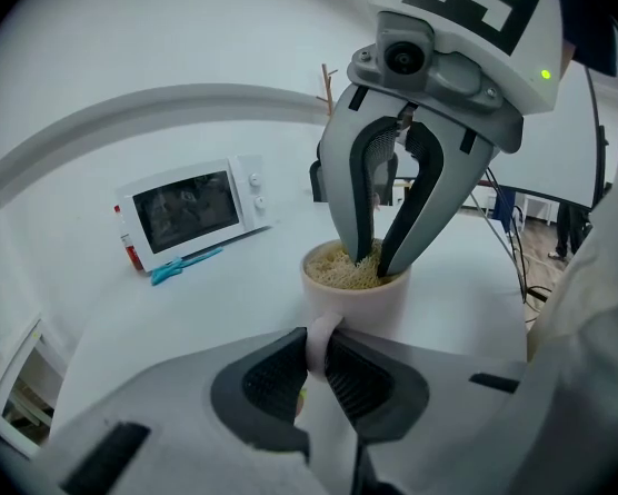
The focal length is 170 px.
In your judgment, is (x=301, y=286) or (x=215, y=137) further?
(x=215, y=137)

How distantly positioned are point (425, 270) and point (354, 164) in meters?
0.229

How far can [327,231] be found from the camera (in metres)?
0.466

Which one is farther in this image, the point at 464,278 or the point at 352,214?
the point at 464,278

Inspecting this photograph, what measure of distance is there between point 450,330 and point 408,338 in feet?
0.162

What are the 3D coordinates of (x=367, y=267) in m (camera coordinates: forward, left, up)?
(0.104, -0.038, -0.013)

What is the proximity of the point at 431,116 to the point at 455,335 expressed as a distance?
0.193 meters

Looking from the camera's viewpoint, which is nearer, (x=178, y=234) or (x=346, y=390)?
(x=346, y=390)

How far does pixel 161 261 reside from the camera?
1.251ft

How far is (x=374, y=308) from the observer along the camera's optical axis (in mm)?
101

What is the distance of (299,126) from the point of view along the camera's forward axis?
1034 millimetres

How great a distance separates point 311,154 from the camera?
1.150 metres

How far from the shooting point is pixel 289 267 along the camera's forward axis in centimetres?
31.9

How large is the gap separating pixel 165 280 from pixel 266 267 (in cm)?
27.1

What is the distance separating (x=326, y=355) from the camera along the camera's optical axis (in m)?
0.093

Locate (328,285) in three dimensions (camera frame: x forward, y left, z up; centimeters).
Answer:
(11.6, -1.4, -2.7)

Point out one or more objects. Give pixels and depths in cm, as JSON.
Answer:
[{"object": "cup", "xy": [357, 296], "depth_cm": 10.0}]

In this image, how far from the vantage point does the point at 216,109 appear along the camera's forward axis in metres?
0.701
